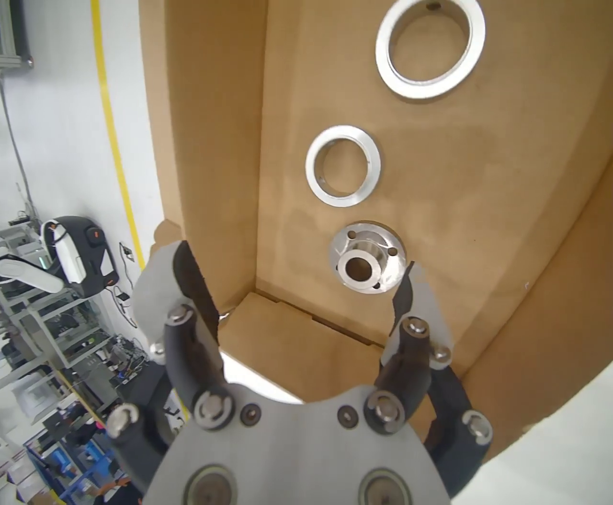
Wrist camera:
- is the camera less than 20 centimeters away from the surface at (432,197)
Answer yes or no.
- yes
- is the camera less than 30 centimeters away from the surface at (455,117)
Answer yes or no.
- yes
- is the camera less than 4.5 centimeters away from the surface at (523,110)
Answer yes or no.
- no
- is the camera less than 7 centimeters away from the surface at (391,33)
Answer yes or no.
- no
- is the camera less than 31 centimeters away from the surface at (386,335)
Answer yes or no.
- yes
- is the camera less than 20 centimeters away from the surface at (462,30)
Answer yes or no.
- yes
